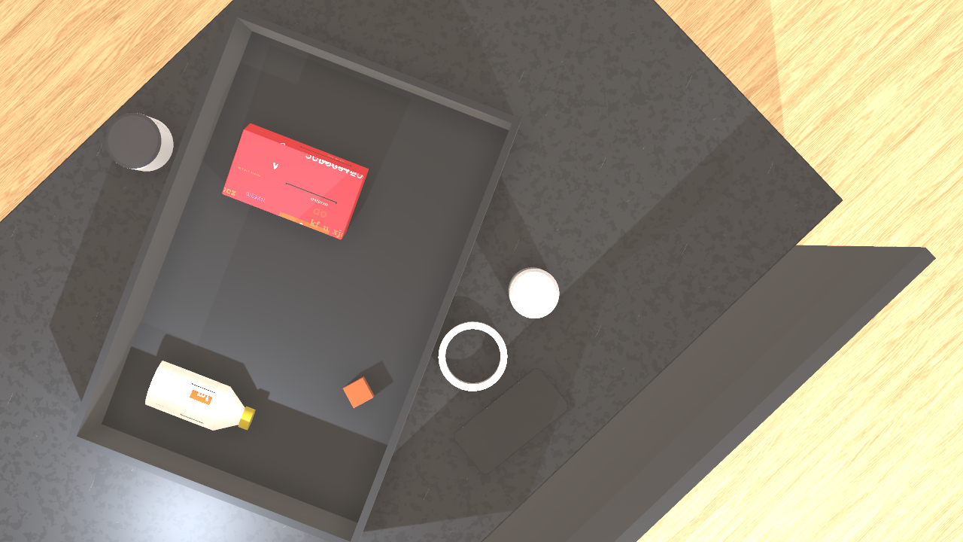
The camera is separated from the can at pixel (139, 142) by 2.59 m.
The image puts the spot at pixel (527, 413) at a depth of 2.70 m.
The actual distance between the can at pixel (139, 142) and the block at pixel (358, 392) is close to 0.45 m.
